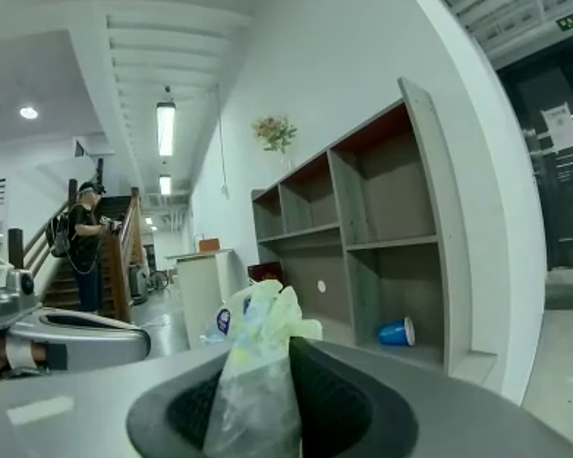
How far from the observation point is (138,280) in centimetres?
329.5

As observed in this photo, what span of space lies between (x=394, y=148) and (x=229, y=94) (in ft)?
5.83

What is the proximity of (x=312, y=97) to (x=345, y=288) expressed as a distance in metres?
0.76

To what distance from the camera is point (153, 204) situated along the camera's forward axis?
4299 mm

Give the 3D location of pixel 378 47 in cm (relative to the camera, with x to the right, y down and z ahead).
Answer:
(27.6, -54.2, 53.0)

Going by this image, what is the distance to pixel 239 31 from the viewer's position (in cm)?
148.5

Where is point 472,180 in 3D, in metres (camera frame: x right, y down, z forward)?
(0.398, -0.105, 0.392)

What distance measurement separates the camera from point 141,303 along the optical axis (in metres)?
3.26

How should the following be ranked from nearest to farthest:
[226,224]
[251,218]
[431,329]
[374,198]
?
[431,329], [374,198], [251,218], [226,224]

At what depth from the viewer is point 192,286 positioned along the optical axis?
1446mm

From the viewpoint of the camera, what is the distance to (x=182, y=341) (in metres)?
1.76

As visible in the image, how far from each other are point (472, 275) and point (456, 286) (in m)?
0.09

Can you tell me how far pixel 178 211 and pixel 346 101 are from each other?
14.347ft

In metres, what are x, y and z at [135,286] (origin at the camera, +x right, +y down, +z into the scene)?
(-2.537, 0.953, 3.226)

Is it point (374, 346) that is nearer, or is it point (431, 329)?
point (431, 329)

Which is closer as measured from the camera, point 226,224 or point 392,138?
point 392,138

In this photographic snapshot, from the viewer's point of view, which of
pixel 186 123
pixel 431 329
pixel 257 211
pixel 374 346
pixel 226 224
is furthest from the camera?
pixel 186 123

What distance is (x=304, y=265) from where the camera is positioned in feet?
3.21

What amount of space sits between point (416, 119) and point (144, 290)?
4360 millimetres

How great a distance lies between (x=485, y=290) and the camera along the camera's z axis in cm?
37.5

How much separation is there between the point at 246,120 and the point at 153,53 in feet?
4.27

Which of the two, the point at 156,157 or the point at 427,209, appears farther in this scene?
the point at 156,157

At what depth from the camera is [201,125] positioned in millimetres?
2884
